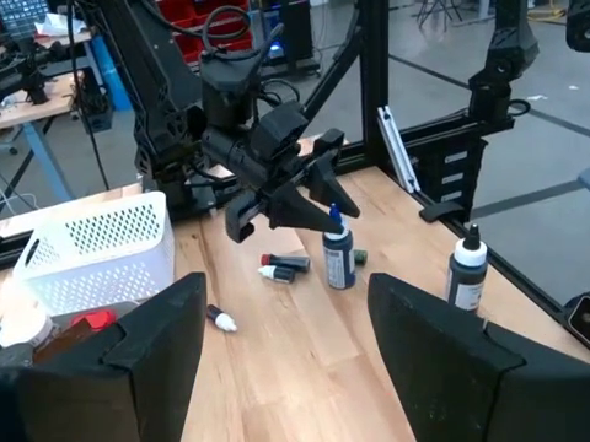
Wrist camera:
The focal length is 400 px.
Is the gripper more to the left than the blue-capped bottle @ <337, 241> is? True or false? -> true
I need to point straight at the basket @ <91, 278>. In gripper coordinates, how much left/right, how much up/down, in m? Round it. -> The in-plane displacement from the gripper axis to the basket @ <91, 278> amounts to 0.21 metres to the left and 0.18 metres down.
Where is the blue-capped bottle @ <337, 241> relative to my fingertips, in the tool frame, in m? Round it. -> You'd move 0.08 metres to the right, 0.12 metres down and 0.32 metres forward.
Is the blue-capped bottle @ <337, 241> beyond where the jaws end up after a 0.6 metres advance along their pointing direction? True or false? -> false
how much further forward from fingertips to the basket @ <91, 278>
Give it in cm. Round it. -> The basket @ <91, 278>: 35 centimetres.
